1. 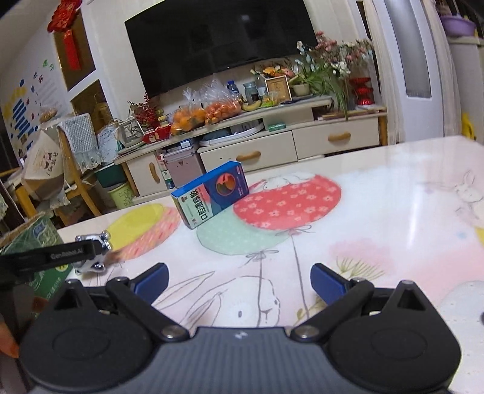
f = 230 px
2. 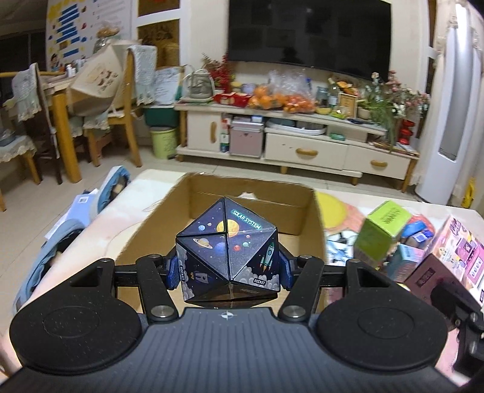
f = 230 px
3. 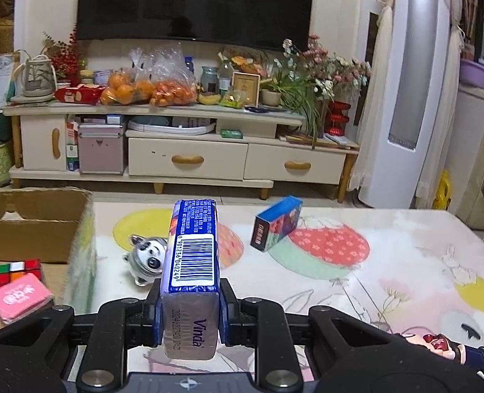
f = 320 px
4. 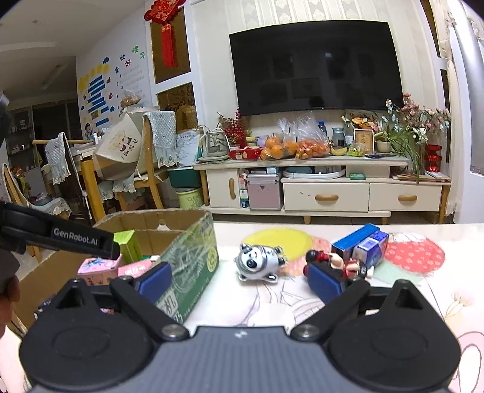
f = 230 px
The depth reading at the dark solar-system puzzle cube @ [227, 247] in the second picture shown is 11cm.
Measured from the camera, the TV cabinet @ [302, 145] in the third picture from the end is 133cm away.
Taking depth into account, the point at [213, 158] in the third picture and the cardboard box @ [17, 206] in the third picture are 120cm apart.
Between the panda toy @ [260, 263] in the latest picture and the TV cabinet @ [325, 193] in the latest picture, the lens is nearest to the panda toy.
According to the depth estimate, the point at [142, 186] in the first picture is 144cm from the camera.
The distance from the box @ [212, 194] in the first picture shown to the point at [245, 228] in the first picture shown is 7cm.
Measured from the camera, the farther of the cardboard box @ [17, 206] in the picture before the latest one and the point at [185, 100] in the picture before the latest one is the point at [185, 100] in the picture before the latest one.
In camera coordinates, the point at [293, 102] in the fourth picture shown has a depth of 141cm.
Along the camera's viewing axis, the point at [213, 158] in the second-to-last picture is 149cm out.
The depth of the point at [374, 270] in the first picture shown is 16cm.
